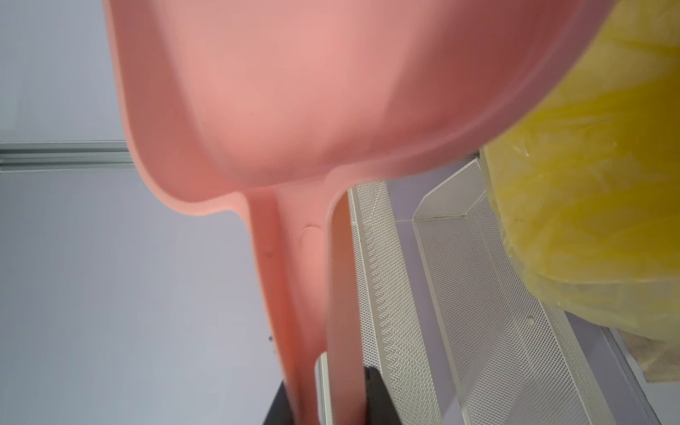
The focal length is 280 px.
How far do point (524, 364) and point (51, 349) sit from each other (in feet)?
2.087

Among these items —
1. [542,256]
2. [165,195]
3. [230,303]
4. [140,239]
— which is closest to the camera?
[165,195]

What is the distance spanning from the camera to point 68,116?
0.459 metres

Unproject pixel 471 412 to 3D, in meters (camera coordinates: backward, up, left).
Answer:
(-0.350, -0.232, -0.163)

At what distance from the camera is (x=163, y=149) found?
102 mm

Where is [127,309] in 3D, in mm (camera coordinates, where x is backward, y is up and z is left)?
(-399, -131, 307)

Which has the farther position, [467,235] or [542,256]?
[467,235]

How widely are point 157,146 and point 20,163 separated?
61.8 cm

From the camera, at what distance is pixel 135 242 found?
0.448m

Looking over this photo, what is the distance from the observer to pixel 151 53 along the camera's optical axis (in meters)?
0.109

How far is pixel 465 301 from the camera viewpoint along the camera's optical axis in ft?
1.378

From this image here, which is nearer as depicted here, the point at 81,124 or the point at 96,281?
the point at 96,281

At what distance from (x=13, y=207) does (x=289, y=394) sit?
2.143ft

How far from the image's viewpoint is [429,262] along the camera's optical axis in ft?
1.470

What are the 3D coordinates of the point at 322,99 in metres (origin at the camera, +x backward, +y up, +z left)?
(-0.094, 0.034, 0.006)

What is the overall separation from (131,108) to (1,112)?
22.39 inches

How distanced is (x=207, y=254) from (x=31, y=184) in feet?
1.115

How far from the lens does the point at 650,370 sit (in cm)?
35.1

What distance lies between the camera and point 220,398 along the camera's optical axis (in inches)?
14.01

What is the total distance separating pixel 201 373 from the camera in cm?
36.8

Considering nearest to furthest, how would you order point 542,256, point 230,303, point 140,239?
1. point 542,256
2. point 230,303
3. point 140,239

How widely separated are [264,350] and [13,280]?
0.385 metres
